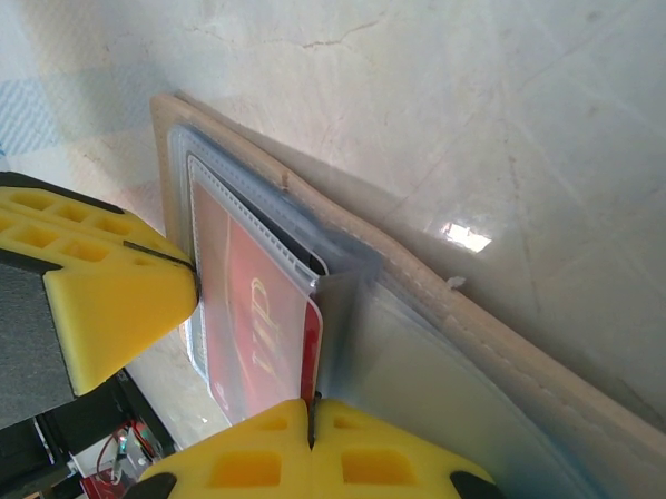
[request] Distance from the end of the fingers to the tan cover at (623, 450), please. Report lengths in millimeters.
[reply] 55 mm
